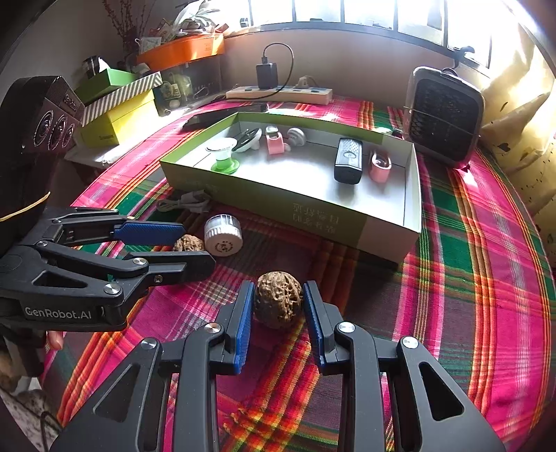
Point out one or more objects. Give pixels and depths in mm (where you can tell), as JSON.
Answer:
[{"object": "green box", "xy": [312, 216], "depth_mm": 147}, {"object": "orange tray", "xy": [184, 48]}, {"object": "plaid cloth", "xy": [468, 278]}, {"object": "green-and-white spool", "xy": [224, 156], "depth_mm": 210}]

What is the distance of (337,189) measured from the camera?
195 millimetres

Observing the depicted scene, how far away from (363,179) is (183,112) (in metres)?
0.511

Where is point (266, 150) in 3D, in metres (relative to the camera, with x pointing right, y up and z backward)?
(-0.012, 0.102, -0.250)

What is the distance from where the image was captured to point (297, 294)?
11.0 cm

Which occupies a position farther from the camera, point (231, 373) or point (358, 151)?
point (358, 151)

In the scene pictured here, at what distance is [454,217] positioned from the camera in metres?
0.166

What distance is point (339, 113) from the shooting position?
35.3cm

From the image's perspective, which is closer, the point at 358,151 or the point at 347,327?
the point at 347,327

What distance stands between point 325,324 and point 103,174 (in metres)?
0.417

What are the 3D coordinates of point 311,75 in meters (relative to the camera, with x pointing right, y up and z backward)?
(0.099, 0.444, -0.476)

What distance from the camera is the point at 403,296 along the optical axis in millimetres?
124

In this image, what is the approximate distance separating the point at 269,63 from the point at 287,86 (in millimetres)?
80

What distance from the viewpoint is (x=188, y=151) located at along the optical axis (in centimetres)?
22.3

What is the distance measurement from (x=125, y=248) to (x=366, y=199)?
0.762 feet

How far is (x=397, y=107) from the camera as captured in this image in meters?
0.421

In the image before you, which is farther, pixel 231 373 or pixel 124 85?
pixel 124 85

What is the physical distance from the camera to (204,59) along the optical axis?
449 millimetres
